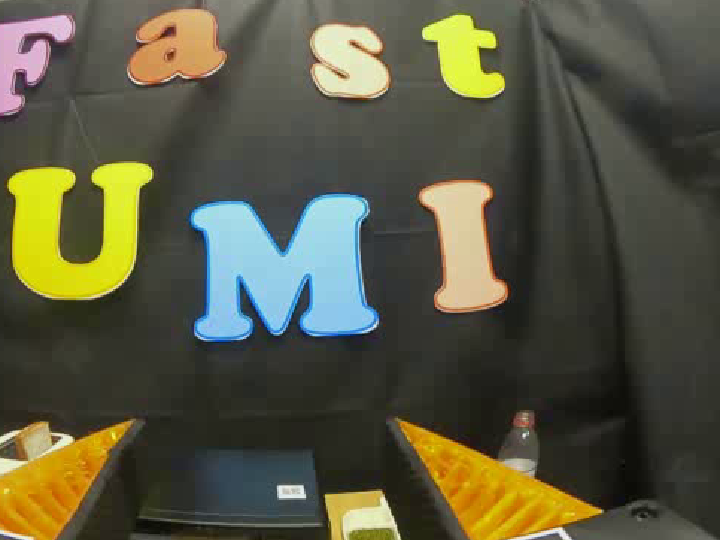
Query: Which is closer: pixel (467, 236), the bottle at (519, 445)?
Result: Going with the bottle at (519, 445).
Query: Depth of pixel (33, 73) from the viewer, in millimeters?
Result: 789mm, roughly.
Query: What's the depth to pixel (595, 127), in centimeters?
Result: Depth: 95.5cm.
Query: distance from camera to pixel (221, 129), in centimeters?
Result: Somewhere near 87.6cm.
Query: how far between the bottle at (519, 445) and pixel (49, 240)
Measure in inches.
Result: The distance is about 35.5in.
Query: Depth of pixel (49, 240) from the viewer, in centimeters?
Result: About 77.2cm.
